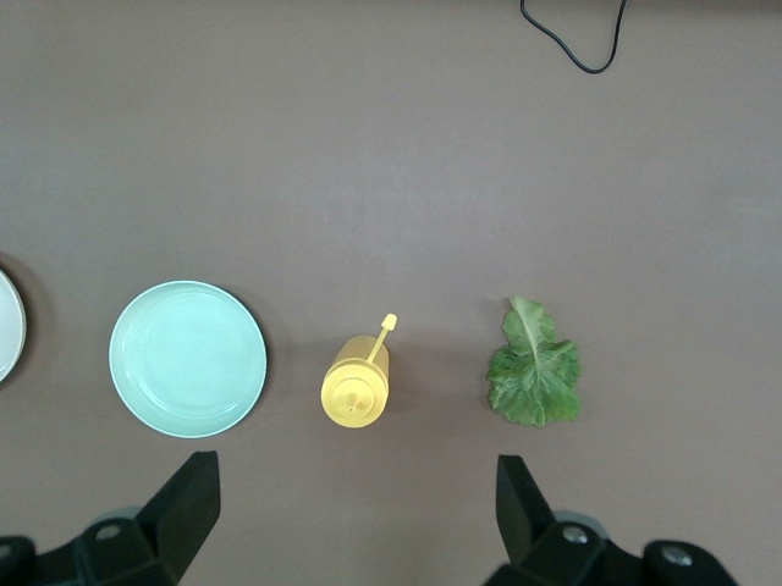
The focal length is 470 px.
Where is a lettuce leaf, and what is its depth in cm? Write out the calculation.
Position in the image: (533, 371)
Edges: (533, 302), (533, 425)
Span in the image = 425 − 302 = 123 px
Actual span ≈ 15.3 cm
Distance from the camera = focal length × actual span / span in the image = 470 × 15.3 / 123 = 58.5 cm
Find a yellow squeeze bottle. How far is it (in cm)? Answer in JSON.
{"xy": [354, 393], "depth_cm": 42.9}
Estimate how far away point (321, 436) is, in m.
0.610
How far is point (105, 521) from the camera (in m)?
0.115
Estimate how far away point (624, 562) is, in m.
0.102
